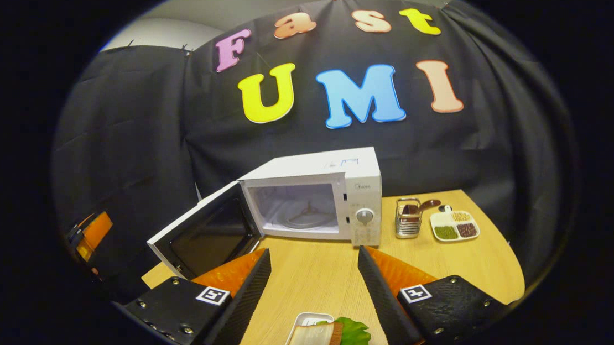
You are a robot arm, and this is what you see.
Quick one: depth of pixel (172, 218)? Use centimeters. 97.5 cm or so.
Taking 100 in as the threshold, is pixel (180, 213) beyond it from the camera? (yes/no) No
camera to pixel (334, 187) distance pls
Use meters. About 0.414 m.
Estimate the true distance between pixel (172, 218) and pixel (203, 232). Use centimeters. About 102.6 cm, straight-line.
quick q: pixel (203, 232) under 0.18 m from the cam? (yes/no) No
